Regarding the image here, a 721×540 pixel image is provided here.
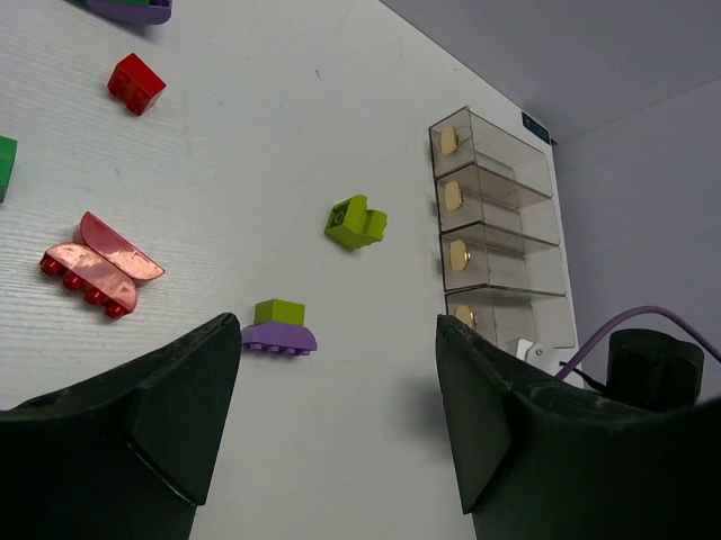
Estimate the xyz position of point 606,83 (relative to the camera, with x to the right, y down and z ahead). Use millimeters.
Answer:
(452, -339, 777)

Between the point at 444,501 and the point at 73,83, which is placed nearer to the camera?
the point at 73,83

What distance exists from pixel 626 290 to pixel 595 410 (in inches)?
34.65

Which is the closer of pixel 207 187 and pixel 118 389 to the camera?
pixel 118 389

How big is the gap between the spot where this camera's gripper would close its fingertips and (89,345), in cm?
23.8

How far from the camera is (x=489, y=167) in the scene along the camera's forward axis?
70.7 centimetres

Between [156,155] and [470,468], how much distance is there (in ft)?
1.145

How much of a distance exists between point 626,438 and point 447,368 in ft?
0.274

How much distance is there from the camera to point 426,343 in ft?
1.741

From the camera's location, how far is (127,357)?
0.319m

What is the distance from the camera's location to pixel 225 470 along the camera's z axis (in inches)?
13.73

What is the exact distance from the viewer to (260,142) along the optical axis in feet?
1.414

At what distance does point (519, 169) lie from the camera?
2.463ft

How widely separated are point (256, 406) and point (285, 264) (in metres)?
0.132

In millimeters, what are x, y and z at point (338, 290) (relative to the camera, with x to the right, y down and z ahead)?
(-14, 17, 458)

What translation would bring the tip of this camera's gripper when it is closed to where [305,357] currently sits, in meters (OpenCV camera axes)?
(-0.038, 0.061, 0.268)

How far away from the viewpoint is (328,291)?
1.477 feet

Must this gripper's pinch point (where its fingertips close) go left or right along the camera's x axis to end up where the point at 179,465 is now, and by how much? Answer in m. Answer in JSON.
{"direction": "left", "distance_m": 0.033}

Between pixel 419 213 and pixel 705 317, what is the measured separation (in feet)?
1.768

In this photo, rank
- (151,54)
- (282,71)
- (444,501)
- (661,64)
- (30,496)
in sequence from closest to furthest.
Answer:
(30,496)
(151,54)
(282,71)
(444,501)
(661,64)

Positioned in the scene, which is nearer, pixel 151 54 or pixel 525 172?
pixel 151 54

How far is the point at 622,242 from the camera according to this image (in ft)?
2.732

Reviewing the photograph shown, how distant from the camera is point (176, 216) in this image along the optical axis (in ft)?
1.188

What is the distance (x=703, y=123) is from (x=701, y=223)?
0.592 feet

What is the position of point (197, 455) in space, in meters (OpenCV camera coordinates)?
(-0.039, 0.045, 0.110)

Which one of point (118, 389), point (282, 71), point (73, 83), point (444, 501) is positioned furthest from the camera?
point (444, 501)

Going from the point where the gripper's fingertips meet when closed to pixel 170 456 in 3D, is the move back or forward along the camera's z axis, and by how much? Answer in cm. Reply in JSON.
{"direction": "back", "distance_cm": 5.6}
